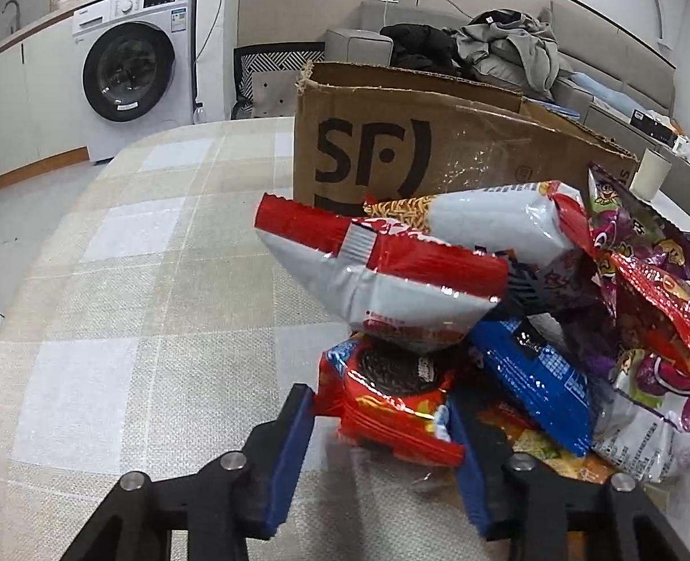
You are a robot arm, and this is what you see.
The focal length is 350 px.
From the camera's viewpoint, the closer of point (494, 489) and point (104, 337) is point (494, 489).
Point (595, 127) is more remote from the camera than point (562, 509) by 154 cm.
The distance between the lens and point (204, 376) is 21 cm.
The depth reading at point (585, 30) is 214 cm.
